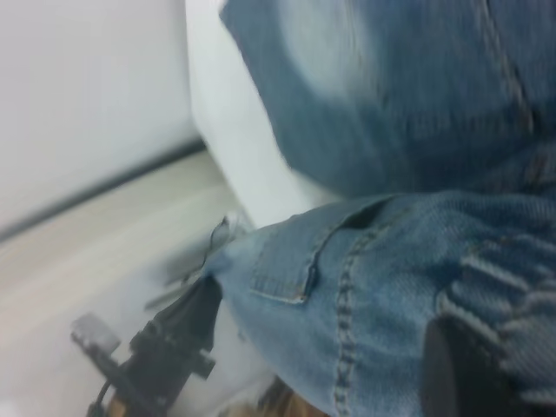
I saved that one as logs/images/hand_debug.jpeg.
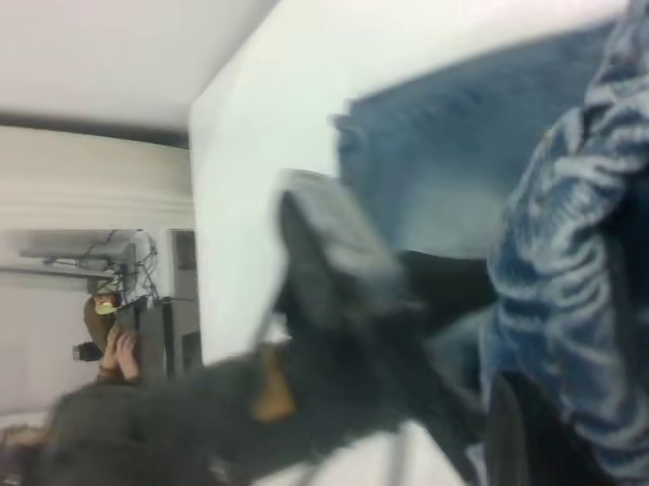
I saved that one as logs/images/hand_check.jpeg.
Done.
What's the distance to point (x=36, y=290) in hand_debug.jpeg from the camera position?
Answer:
35.1 in.
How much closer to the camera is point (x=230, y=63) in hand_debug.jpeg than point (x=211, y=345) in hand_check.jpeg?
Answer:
13.4 in.
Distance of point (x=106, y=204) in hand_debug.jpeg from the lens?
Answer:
38.7 in.
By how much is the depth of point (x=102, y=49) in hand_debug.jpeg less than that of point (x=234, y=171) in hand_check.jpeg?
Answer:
4.7 in.
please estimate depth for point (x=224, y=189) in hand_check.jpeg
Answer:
34.1 in.
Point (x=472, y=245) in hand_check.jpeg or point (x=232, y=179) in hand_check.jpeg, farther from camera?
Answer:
Point (x=232, y=179) in hand_check.jpeg.
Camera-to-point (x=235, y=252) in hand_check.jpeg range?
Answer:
33.0 in.
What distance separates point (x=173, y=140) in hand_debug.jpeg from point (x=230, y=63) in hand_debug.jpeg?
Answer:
17.1 in.
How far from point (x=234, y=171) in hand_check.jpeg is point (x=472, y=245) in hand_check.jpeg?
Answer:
19.7 in.
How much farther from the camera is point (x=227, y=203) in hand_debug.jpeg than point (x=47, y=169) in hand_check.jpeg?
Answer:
6.5 in.
